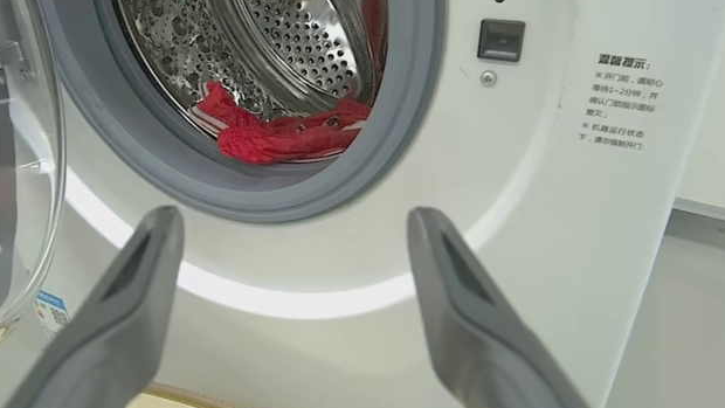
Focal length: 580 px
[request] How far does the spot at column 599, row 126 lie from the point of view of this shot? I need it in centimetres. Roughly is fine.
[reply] 29
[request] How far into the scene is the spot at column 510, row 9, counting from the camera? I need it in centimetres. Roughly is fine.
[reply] 29
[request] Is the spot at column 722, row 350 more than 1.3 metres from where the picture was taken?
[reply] No.
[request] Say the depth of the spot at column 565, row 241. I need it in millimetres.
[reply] 326
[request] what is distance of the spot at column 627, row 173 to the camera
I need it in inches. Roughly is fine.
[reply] 12
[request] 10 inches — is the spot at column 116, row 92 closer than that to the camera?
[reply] No.
